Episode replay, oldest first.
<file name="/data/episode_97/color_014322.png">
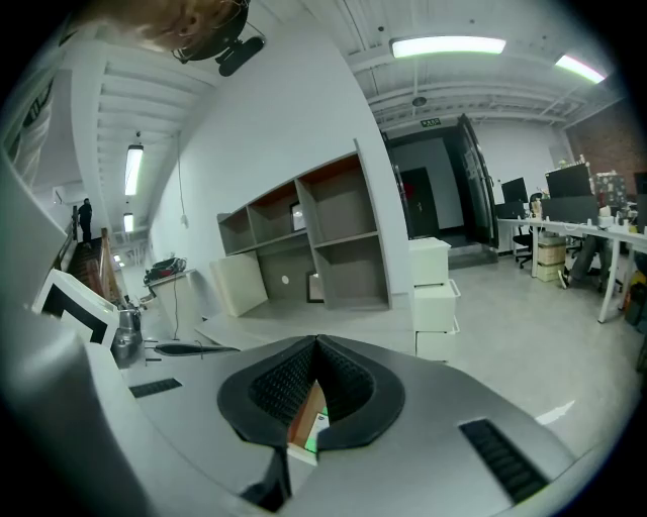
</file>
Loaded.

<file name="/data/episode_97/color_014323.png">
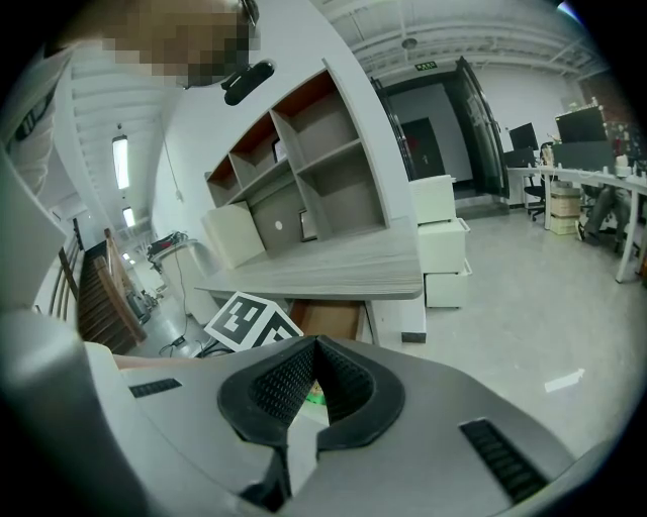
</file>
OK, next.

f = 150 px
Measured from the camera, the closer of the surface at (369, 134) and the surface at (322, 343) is the surface at (322, 343).
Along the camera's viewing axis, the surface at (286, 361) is 3 in out.
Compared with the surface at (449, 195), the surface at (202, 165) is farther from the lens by 7 in.
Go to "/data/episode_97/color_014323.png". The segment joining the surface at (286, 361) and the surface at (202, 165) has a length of 56 in.
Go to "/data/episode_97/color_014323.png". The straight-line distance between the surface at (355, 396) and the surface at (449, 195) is 41 in.
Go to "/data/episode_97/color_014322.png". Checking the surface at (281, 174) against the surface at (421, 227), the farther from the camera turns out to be the surface at (421, 227).
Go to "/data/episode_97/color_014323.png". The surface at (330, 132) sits 19 in from the camera.
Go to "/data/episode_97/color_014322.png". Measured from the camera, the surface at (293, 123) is 24 in away.
